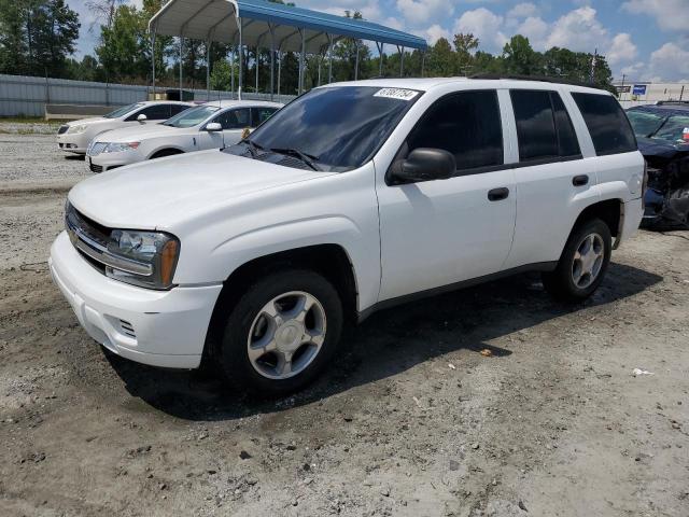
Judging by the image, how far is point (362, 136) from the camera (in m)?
3.80

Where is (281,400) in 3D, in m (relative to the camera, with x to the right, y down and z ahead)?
(-0.37, 0.83, 3.49)

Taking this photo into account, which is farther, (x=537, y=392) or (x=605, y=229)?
(x=605, y=229)

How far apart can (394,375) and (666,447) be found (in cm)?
160

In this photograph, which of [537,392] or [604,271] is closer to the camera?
[537,392]

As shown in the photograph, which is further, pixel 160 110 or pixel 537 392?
pixel 160 110

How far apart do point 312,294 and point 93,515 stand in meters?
1.54

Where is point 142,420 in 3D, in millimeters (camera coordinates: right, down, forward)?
(-1104, 886, 3234)

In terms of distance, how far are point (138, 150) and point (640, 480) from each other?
367 inches

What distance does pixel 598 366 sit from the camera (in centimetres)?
421

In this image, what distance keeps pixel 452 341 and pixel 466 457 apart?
1462 mm

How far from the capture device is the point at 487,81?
4.36m

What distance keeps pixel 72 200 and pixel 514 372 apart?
3107 millimetres

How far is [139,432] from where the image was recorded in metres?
3.12

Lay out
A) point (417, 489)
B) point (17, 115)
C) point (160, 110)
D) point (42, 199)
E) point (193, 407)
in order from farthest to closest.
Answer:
point (17, 115) → point (160, 110) → point (42, 199) → point (193, 407) → point (417, 489)

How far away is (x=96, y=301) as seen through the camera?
3064 mm

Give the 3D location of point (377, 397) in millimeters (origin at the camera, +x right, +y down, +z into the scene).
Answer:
(199, 845, 3586)

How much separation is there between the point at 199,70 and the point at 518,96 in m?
63.8

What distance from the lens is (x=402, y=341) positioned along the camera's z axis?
4.41 m

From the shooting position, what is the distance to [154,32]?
77.7 ft

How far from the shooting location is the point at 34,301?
4.79 metres

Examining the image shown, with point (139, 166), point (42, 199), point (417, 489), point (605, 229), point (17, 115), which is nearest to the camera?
point (417, 489)

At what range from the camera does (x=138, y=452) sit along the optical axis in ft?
9.68
